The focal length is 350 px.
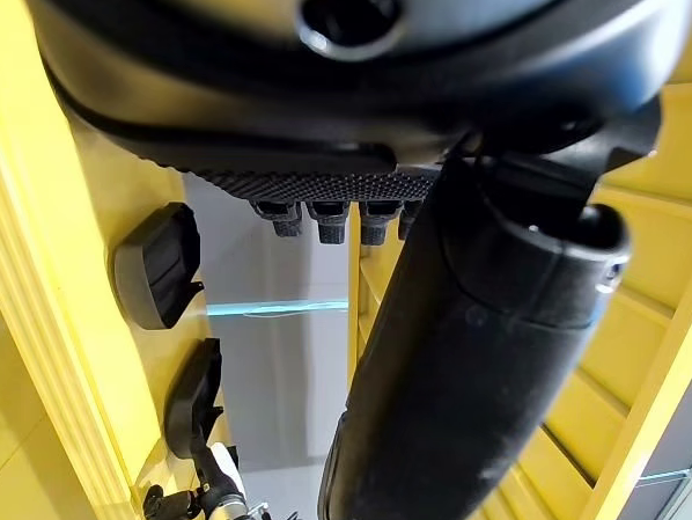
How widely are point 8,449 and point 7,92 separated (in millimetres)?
673

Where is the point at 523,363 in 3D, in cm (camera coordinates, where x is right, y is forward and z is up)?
(3.4, 6.5, -2.0)

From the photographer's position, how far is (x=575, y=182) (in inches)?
2.23

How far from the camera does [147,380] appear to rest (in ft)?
1.620

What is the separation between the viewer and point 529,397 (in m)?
0.068

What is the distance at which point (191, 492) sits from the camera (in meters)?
0.476

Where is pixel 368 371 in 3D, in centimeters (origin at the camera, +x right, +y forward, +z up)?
(0.5, 8.0, -2.6)

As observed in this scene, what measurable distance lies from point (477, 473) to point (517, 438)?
0.046 feet

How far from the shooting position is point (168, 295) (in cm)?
49.7

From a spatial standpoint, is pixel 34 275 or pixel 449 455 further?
pixel 34 275

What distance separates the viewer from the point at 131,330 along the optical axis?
0.461 metres

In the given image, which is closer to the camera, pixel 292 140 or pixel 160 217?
pixel 292 140

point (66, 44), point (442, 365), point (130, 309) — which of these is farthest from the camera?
point (130, 309)

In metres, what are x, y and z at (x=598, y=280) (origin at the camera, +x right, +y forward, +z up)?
(0.043, 0.058, -0.004)

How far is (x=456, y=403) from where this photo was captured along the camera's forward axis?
2.80 inches

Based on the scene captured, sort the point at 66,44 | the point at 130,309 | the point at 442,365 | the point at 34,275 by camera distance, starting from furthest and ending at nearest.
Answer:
1. the point at 130,309
2. the point at 34,275
3. the point at 442,365
4. the point at 66,44

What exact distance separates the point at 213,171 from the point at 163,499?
0.579 m

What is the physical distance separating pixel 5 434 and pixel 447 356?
88.9cm

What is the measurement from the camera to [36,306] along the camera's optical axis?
1.149 ft

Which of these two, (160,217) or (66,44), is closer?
(66,44)

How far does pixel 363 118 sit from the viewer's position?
0.051 meters

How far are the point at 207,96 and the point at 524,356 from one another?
0.224ft
